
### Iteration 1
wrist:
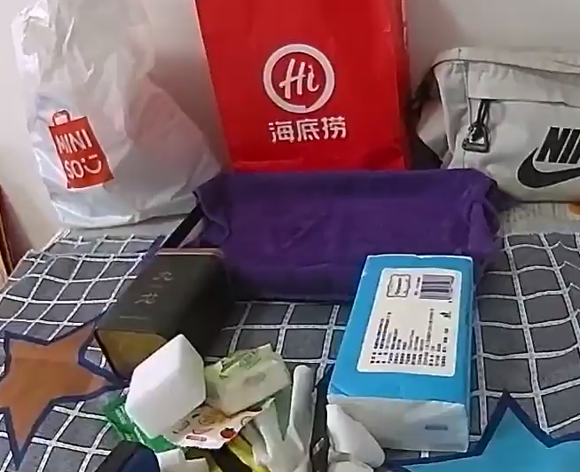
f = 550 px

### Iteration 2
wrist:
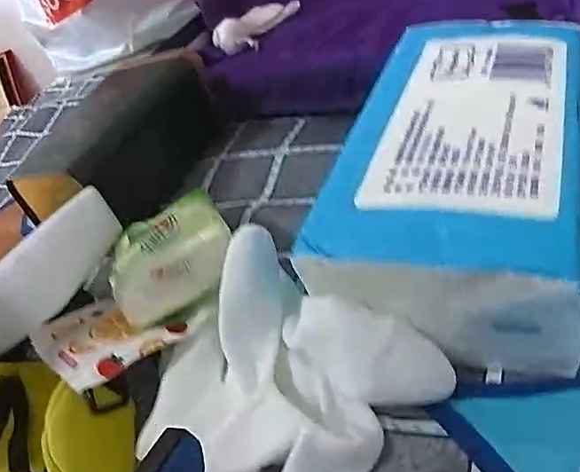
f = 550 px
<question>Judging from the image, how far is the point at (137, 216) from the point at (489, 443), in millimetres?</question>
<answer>222</answer>
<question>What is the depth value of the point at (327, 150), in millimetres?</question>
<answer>301</answer>
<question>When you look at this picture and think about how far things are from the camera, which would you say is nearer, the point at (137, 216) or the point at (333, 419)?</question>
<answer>point at (333, 419)</answer>
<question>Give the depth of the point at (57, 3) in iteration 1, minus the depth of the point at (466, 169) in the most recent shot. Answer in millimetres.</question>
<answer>380</answer>
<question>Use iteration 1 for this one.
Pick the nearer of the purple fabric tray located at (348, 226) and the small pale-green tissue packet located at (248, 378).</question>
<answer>small pale-green tissue packet</answer>
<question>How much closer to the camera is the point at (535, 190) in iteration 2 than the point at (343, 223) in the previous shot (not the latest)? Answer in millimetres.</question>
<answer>469</answer>
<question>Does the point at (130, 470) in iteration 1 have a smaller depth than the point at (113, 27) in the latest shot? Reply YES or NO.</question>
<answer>YES</answer>
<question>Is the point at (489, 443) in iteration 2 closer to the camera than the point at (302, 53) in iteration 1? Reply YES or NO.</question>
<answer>YES</answer>
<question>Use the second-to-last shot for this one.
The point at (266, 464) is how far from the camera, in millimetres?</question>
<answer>322</answer>
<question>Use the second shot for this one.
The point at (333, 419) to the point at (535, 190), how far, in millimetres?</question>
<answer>94</answer>
